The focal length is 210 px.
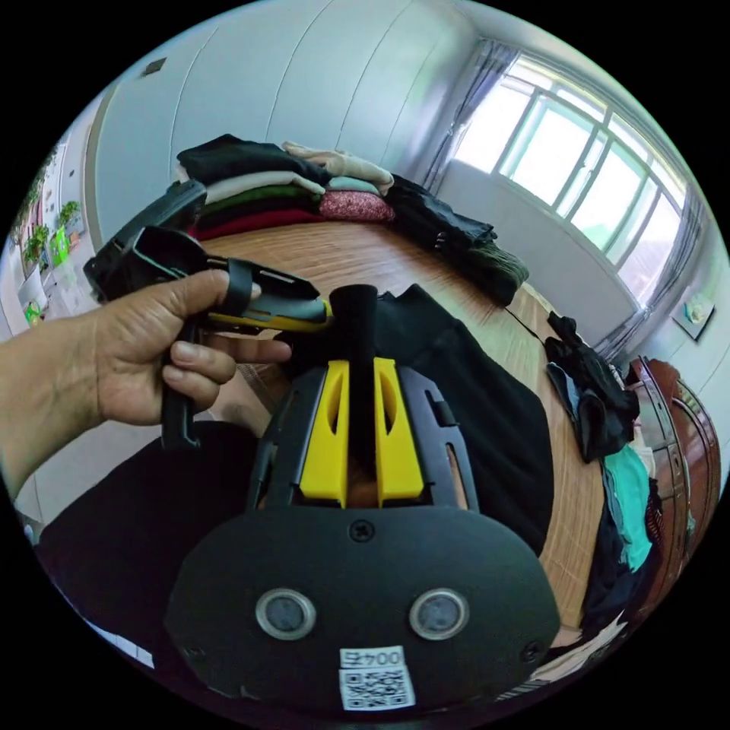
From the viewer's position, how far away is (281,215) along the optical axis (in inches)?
21.10

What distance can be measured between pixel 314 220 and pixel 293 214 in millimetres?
104

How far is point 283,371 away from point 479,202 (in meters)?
2.753

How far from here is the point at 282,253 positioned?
0.462 metres

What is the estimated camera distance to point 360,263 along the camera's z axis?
533mm

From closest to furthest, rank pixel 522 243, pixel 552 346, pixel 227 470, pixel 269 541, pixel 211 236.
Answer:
pixel 269 541
pixel 227 470
pixel 211 236
pixel 552 346
pixel 522 243

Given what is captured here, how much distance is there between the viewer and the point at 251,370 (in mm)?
267

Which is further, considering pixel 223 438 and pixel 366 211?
pixel 366 211

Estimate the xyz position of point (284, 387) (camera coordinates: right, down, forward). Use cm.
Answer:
(-10.7, 2.2, 26.5)

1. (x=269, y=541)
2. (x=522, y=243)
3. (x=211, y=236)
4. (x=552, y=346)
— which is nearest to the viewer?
(x=269, y=541)

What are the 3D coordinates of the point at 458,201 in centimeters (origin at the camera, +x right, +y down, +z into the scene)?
(108.1, -195.4, 187.0)

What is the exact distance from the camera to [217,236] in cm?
42.9

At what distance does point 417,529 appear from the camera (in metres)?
0.044

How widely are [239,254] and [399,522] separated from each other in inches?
22.75

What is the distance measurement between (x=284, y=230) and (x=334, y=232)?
0.173m

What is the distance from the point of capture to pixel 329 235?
603 mm

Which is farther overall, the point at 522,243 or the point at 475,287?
the point at 522,243

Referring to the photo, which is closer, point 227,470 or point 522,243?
point 227,470

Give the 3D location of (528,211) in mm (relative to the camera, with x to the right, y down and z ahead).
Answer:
(1729, -1687, 1457)

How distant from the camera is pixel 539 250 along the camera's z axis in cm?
159.2

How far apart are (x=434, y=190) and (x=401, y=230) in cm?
200.0

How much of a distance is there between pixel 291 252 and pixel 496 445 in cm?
58.3

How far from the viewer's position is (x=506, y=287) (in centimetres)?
64.7
